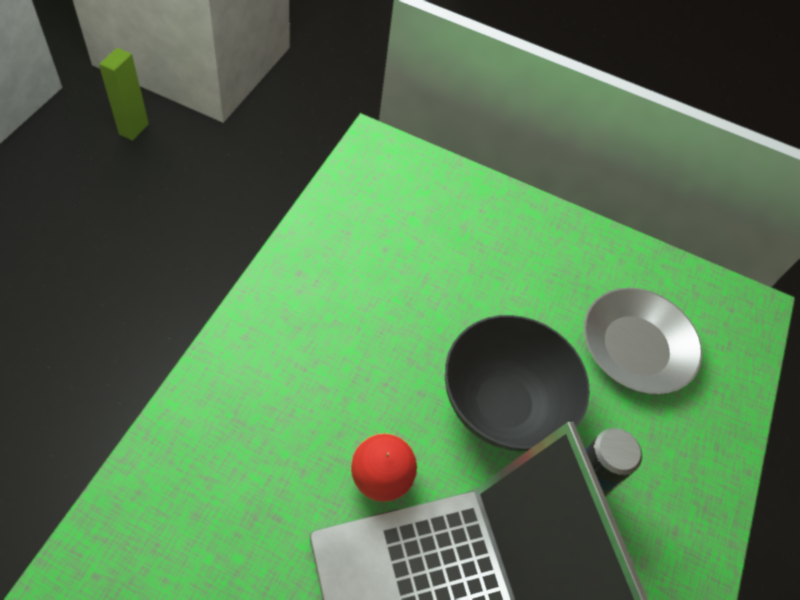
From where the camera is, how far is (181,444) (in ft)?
2.910

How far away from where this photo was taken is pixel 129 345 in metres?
1.939

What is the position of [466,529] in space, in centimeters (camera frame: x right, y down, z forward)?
(7.7, 26.7, 86.0)

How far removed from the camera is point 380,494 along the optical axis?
2.736 ft

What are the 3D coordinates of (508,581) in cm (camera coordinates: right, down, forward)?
(12.1, 31.5, 82.7)

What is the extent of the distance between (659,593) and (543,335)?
13.07 inches

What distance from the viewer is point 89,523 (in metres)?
0.827

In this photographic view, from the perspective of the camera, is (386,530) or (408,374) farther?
(408,374)

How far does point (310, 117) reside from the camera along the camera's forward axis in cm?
244.9

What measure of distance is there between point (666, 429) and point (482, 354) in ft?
0.855

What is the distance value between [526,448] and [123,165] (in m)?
1.806

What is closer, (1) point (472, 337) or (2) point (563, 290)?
(1) point (472, 337)

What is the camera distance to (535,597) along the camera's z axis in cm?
78.9

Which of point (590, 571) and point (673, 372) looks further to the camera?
point (673, 372)

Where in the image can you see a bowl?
(515, 381)

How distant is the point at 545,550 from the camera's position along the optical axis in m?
0.778

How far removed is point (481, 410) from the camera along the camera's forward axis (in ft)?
3.122

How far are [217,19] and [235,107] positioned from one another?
14.63 inches
